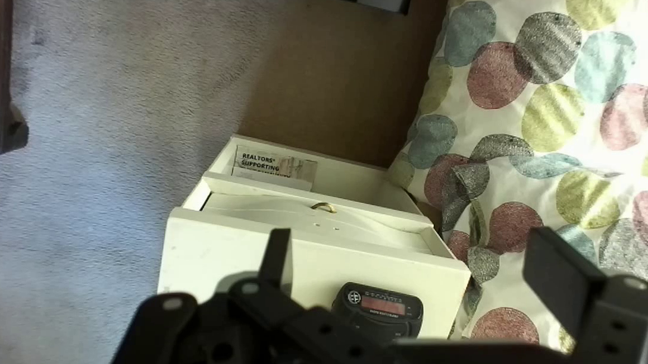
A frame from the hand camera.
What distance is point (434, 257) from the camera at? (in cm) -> Approximately 68.4 cm.
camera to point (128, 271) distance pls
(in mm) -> Around 1359 mm.
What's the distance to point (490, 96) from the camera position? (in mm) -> It's roughly 914 mm from the lens.
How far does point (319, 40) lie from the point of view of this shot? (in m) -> Somewhere near 1.206 m.
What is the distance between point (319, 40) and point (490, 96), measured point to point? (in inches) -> About 20.1 in apart.
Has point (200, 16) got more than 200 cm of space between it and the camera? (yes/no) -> No.
